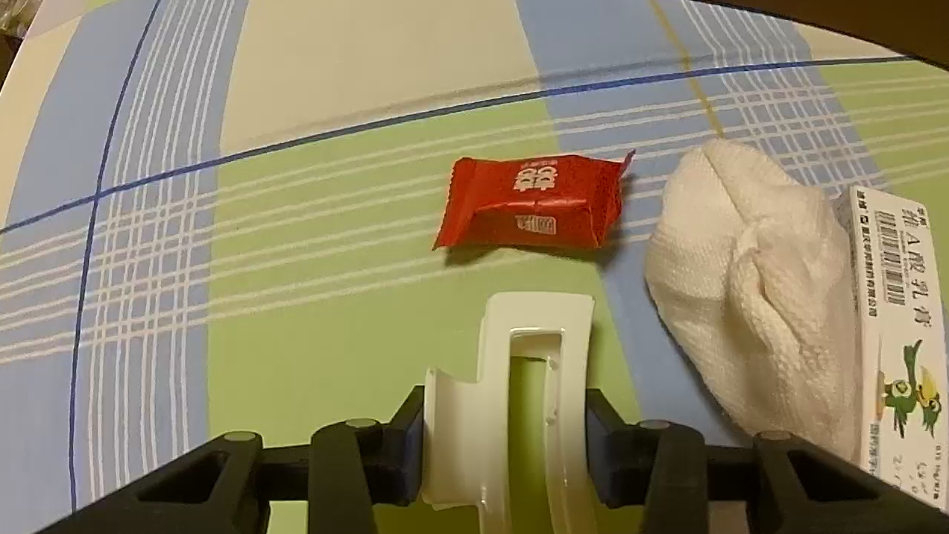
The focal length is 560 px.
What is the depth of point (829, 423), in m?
0.127
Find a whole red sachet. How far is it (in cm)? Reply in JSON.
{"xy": [542, 201], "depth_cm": 17.5}
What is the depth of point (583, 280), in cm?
19.3
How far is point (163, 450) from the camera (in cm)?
16.6
